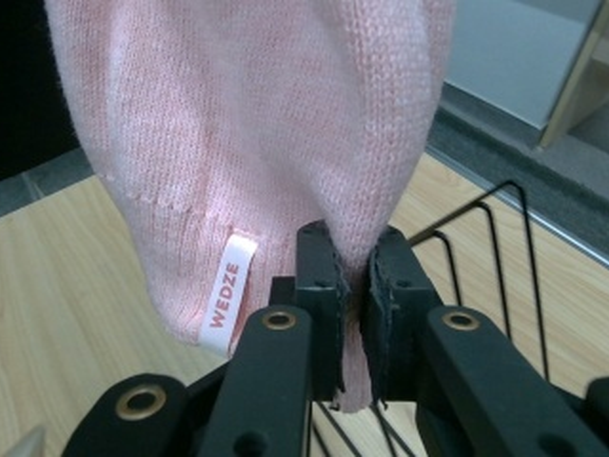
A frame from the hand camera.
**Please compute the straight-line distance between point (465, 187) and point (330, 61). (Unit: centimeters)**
It's about 41.6 centimeters.

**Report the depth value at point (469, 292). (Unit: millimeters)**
About 376 millimeters from the camera.

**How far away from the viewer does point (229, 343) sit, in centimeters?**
Somewhere near 15.6 centimeters.

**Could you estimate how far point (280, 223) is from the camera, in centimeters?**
Point (280, 223) sits about 13.9 centimeters away.

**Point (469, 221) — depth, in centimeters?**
About 42.9 centimeters from the camera.

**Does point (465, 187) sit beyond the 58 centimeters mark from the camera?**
No.

